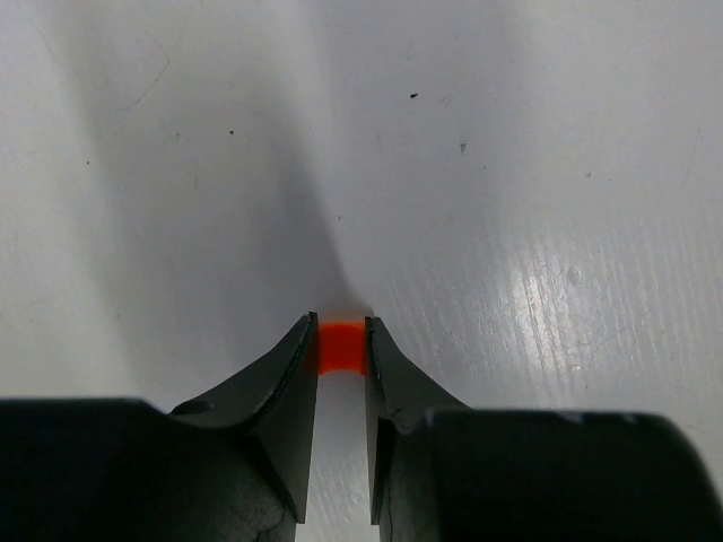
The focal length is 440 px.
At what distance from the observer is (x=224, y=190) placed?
0.488 ft

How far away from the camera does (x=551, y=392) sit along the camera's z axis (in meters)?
0.150

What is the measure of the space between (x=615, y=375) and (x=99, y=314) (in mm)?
180

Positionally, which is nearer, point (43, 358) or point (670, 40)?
point (670, 40)

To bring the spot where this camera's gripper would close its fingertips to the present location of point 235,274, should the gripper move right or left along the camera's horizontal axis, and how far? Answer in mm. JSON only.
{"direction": "left", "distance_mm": 37}

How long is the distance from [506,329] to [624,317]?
0.039m

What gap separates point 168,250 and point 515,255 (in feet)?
0.385

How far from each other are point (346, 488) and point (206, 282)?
88mm

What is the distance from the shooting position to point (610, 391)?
0.488 ft

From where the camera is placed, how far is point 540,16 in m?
0.138

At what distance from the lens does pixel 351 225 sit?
5.81 inches

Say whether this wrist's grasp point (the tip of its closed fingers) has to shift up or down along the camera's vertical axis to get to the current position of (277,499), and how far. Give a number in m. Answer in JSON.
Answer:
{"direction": "down", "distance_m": 0.019}

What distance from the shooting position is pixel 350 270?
149 millimetres

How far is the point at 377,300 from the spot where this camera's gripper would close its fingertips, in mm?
15

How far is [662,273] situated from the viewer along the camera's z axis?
144 millimetres

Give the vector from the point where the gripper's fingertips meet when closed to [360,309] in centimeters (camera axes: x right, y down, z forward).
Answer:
(0.6, -0.5, 0.1)

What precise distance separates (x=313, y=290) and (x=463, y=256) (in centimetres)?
5.2

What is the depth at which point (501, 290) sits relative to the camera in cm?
14.7

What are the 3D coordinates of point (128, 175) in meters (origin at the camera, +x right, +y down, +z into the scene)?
(-0.079, -0.034, 0.150)

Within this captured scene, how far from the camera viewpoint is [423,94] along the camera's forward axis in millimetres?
142

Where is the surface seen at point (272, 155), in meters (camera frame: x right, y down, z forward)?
(-0.029, -0.039, 0.147)

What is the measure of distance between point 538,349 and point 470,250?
41mm

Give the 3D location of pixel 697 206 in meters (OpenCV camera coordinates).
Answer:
(0.109, -0.022, 0.141)
